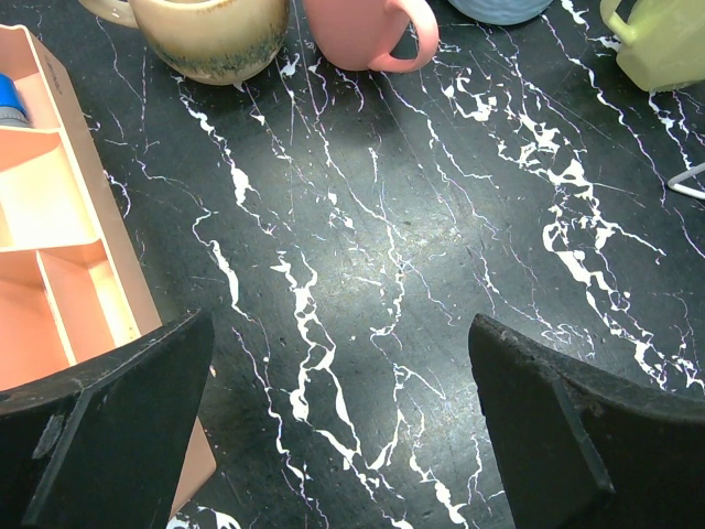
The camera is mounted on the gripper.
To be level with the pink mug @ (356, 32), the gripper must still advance 0.211 m.
